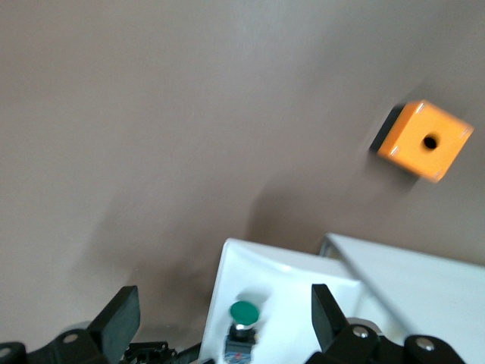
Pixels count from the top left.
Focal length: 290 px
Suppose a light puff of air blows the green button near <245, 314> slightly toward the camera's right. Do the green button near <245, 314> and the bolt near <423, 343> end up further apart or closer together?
Closer together.
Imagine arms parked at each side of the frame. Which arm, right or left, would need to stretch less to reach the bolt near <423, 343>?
Right.
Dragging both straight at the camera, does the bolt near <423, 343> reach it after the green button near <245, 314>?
No.
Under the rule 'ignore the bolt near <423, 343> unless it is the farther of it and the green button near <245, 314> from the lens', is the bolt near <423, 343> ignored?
Yes.
